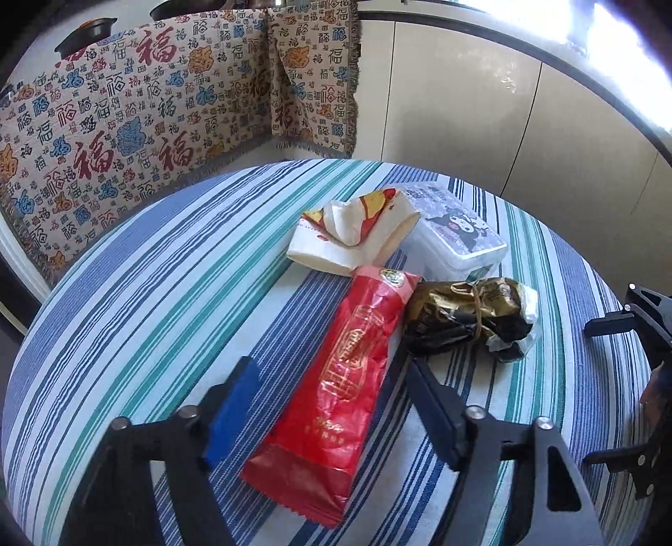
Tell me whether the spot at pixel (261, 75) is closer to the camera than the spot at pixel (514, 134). no
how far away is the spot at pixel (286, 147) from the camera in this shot Somewhere near 86.1cm.
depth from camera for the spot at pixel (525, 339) Depth: 11.1cm.
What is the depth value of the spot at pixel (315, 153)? Roughly 90.3cm.
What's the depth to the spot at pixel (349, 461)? Around 7.3cm.
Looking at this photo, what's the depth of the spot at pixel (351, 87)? It's about 63.2cm away.
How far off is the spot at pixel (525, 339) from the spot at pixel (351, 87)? Around 84.6cm.
